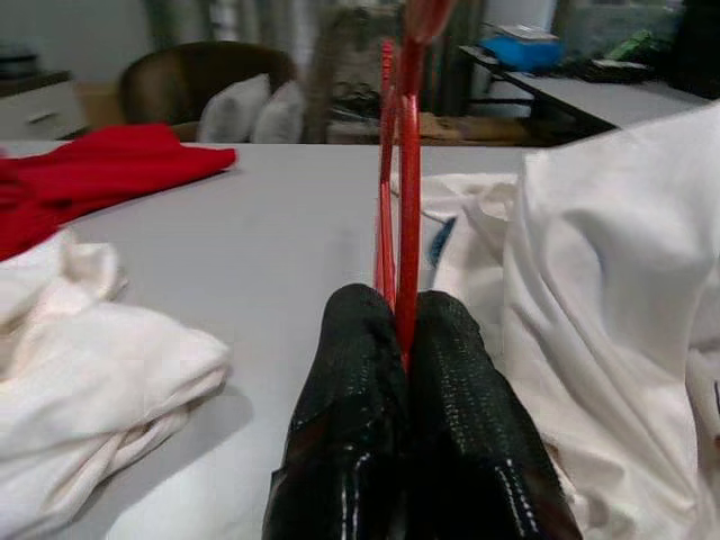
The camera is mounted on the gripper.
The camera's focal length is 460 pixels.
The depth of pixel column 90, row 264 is 33 centimetres.
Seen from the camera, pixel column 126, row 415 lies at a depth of 20 centimetres.
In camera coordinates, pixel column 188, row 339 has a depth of 24 centimetres.
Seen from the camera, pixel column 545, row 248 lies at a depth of 21 centimetres.
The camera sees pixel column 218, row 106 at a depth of 122 centimetres.
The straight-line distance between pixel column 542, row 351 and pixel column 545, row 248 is 5 centimetres.
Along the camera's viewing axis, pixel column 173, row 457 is 22 centimetres out.
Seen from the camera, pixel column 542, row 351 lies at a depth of 20 centimetres.
